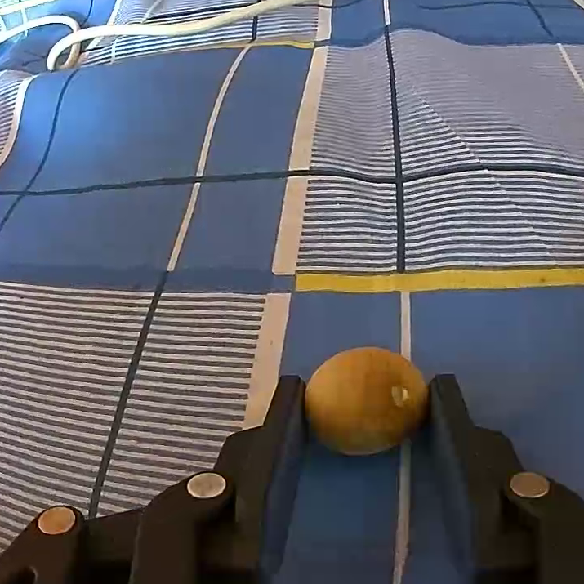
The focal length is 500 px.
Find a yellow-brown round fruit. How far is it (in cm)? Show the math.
Pixel: (365, 398)
Endpoints: (305, 401), (427, 401)
Size in pixels = 427 - 305 = 122 px
Actual size ≈ 2.8 cm
Depth = focal length × actual size / size in pixels = 500 × 2.8 / 122 = 11.5 cm
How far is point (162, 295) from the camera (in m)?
0.15
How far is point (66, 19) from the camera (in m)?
0.32
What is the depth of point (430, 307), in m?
0.14
